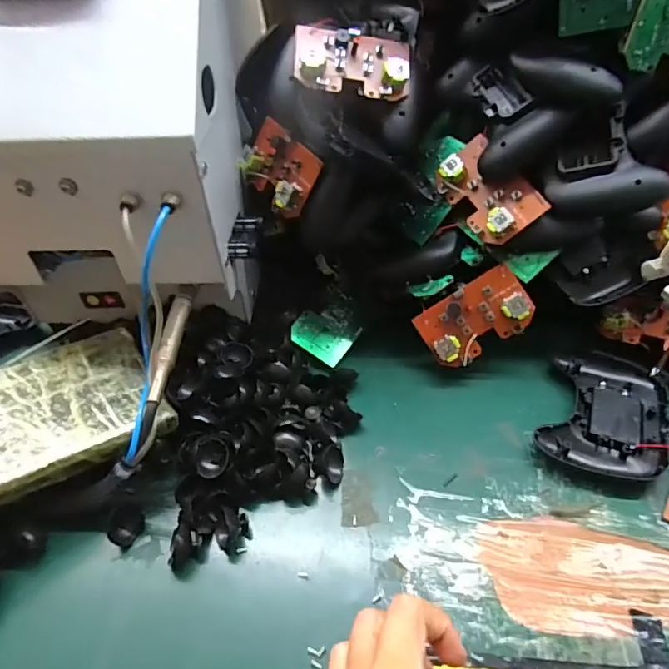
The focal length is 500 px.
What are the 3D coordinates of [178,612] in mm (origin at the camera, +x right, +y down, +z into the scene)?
(-100, 178, 319)

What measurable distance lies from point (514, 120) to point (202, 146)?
9.61 inches

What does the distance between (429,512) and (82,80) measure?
39.4cm

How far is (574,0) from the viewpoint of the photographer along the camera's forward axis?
0.360 meters

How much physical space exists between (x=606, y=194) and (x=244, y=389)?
325 millimetres

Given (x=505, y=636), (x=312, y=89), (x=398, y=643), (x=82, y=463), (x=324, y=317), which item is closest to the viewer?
(x=398, y=643)

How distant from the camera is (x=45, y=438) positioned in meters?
0.351

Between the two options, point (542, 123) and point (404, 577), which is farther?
point (542, 123)

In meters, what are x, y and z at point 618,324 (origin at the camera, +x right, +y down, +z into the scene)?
(0.255, -0.009, 0.447)

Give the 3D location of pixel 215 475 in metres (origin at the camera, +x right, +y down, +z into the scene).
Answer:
(-0.085, 0.101, 0.356)

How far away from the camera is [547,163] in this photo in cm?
39.7

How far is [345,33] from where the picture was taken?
0.395 meters

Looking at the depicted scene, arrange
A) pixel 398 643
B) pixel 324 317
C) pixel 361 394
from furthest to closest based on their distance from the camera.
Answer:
pixel 324 317 → pixel 361 394 → pixel 398 643

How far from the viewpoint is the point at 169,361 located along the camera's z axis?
1.241 ft

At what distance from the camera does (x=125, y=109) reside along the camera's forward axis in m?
0.352

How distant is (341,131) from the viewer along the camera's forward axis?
37.0cm

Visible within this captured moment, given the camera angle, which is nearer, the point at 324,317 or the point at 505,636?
the point at 505,636

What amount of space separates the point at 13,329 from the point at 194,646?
0.373 m

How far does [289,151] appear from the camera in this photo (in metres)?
0.414

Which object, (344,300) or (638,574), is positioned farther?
(344,300)

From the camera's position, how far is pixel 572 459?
0.378m

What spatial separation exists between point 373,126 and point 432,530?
31.0 cm

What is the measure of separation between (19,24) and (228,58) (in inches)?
5.88
